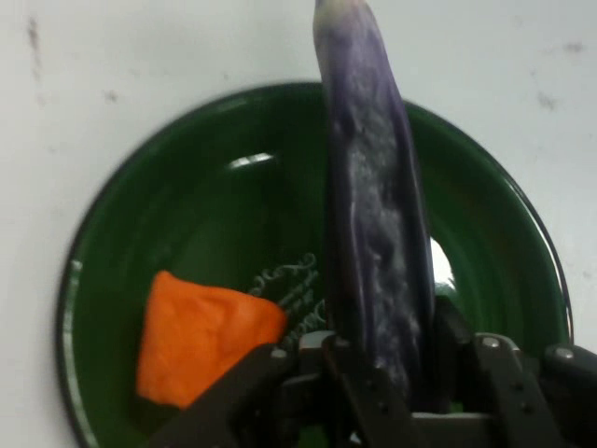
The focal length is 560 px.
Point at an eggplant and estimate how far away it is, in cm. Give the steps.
Position in the image: (373, 233)
Endpoints: (328, 205), (422, 199)
Size in the image = sqrt((422 - 328)^2 + (205 - 199)^2) = 94 px
Actual size ≈ 2.9 cm
Depth = focal length * actual size / size in the image = 560 * 2.9 / 94 = 17.3 cm
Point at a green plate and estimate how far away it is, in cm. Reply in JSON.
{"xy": [141, 252], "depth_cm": 27.1}
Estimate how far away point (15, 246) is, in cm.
28.1
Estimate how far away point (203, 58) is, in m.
0.314
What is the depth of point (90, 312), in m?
0.247
